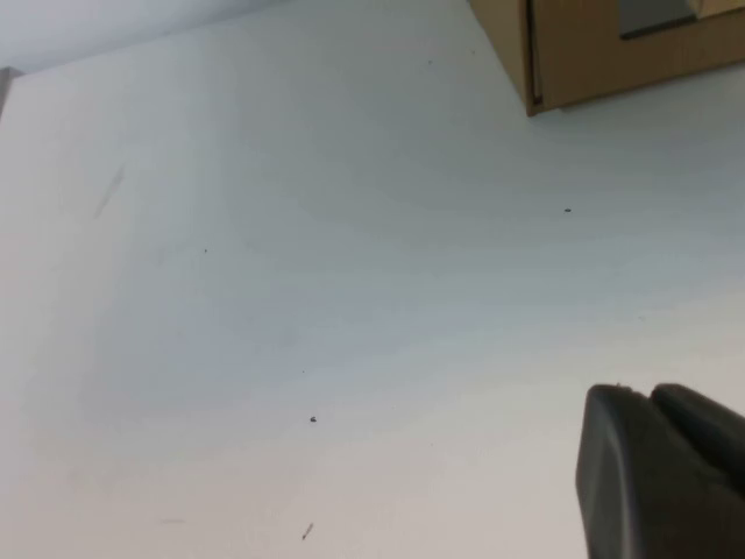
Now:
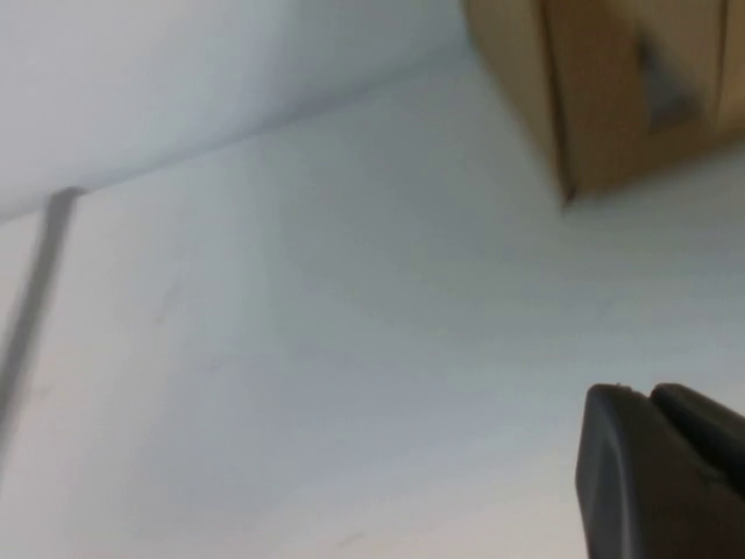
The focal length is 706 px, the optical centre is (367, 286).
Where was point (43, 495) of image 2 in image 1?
out of view
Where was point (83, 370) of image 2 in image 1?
out of view
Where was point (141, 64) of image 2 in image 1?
out of view
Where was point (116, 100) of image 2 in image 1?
out of view
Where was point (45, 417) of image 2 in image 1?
out of view
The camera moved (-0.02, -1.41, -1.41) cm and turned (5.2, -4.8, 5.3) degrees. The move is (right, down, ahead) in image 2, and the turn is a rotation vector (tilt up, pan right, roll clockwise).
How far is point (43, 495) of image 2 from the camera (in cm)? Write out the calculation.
Match in image 1: out of view, so can't triangulate
Depth ≈ 36.2 cm
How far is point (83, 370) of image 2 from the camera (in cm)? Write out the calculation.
Match in image 1: out of view, so can't triangulate
Depth ≈ 42.8 cm
